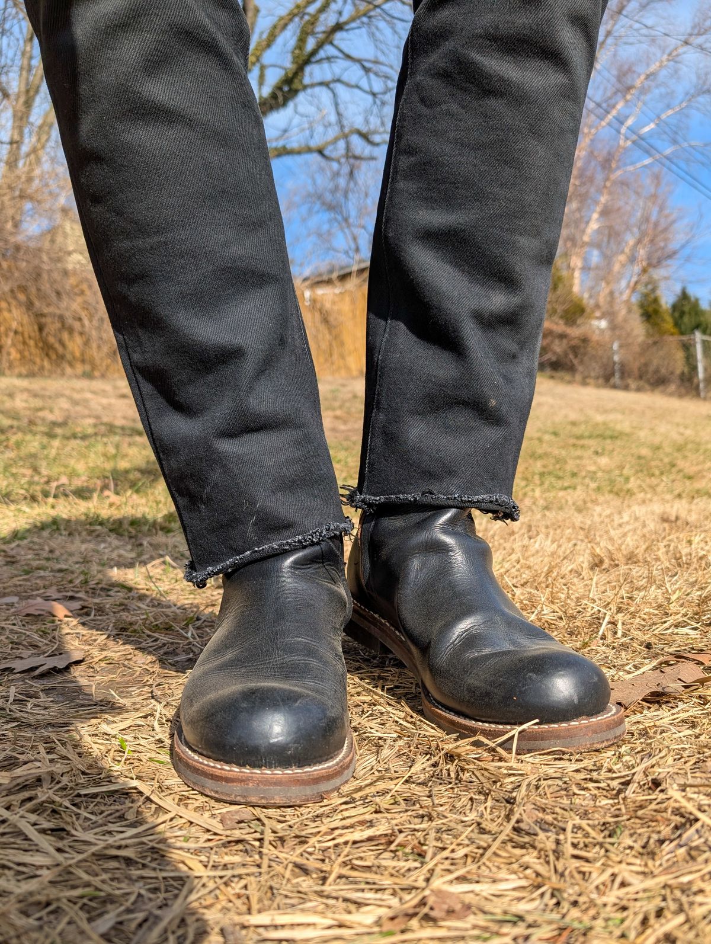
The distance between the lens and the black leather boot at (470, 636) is 0.703 m.
